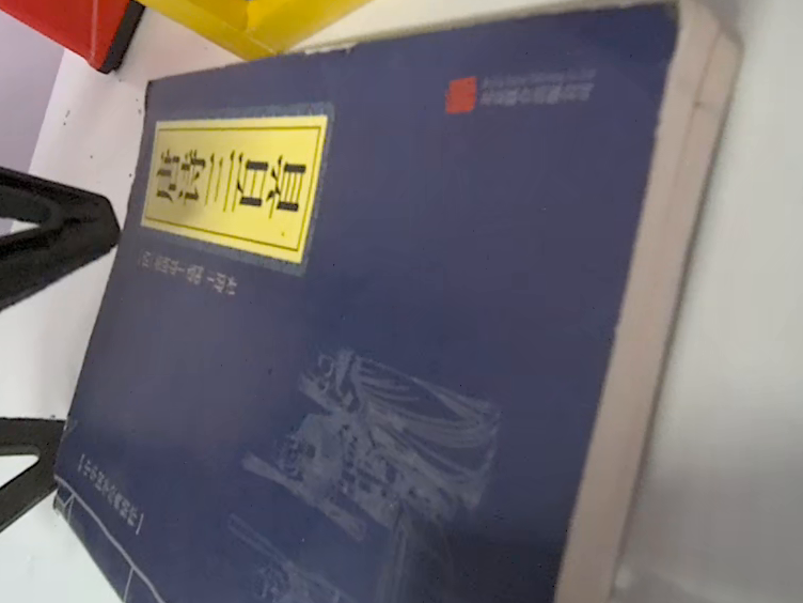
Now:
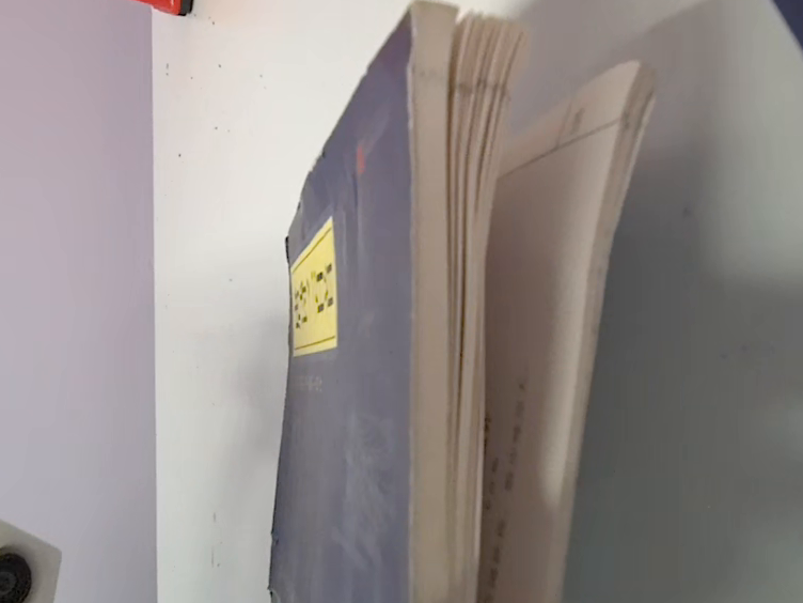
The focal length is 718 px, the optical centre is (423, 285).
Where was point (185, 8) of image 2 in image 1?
[108, 66]
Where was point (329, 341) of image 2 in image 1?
moved
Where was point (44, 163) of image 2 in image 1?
out of view
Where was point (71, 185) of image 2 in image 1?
out of view
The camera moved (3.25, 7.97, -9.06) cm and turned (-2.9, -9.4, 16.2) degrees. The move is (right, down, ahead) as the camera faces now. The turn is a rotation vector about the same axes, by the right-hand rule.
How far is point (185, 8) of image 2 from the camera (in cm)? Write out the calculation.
Match in image 1: (108, 66)
Lens distortion: small, but non-square pixels can throw off triangulation
Estimated depth ≈ 41.2 cm
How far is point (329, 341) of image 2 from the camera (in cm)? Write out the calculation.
Match in image 1: it moved, so can't triangulate
Estimated depth ≈ 13.1 cm
